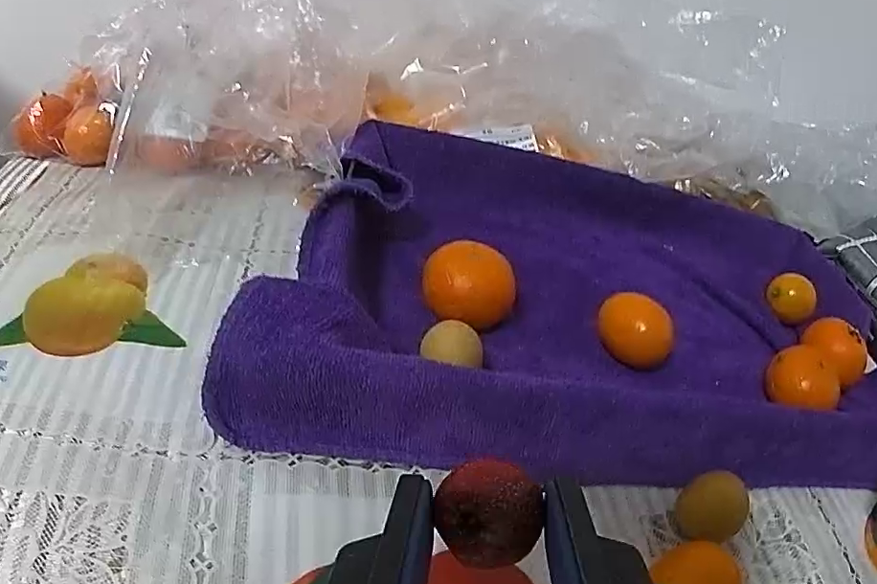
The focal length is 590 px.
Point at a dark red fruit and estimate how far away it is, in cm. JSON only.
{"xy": [489, 513], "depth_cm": 11.3}
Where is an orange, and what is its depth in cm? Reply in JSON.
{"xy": [698, 577], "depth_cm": 15.9}
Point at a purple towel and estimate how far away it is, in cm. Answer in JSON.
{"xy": [573, 408], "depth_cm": 19.0}
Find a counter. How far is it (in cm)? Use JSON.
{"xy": [18, 542], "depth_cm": 12.5}
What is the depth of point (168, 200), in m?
0.270
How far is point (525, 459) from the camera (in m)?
0.195
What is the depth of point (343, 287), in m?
0.198
